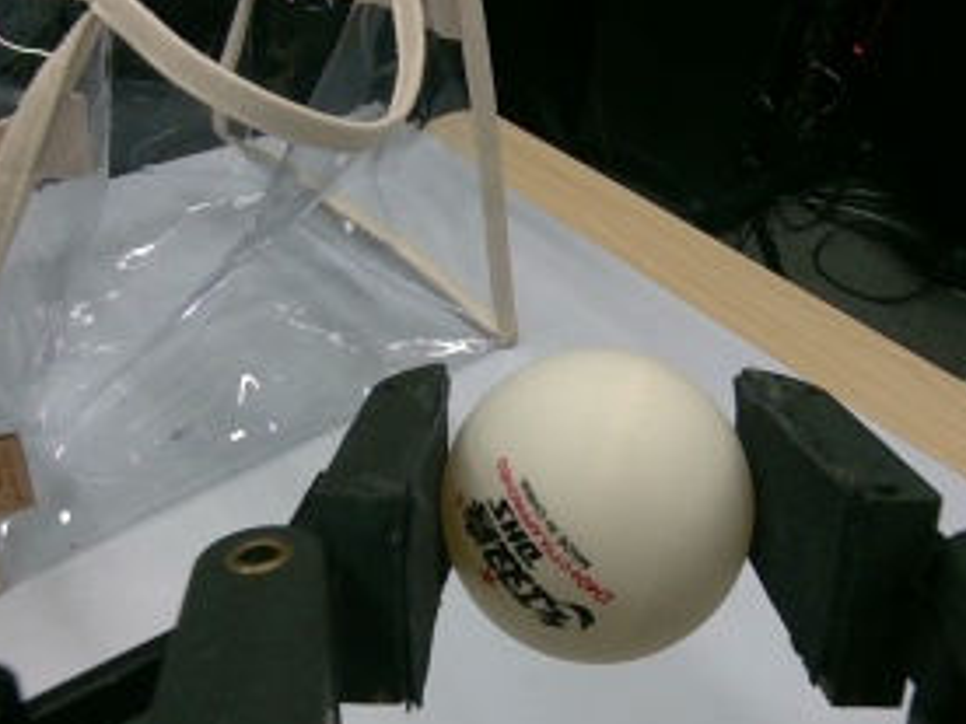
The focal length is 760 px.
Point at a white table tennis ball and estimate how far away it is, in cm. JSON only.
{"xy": [596, 470], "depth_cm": 8.2}
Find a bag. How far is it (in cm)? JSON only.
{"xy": [152, 236], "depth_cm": 43.8}
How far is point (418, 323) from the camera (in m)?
0.399
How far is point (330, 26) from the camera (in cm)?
43.3
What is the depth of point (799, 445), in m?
0.080
